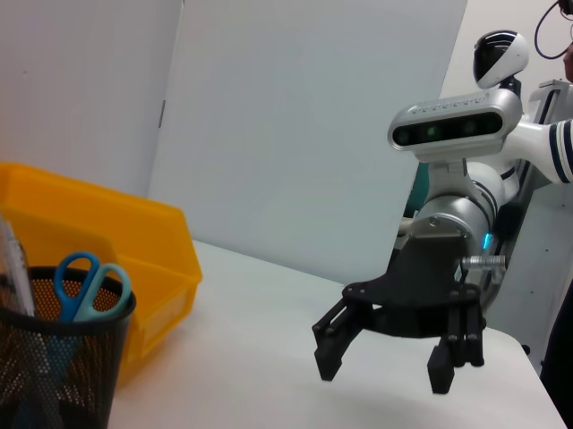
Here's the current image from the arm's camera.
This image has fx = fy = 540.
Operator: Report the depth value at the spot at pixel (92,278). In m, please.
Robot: 0.349 meters
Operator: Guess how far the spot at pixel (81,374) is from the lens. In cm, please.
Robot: 30.8 centimeters
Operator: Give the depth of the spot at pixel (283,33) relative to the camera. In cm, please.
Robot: 80.4 centimeters
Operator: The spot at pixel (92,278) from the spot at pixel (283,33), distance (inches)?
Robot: 22.2 inches
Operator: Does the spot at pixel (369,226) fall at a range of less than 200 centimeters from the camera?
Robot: yes
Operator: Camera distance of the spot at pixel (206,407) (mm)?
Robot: 425 millimeters
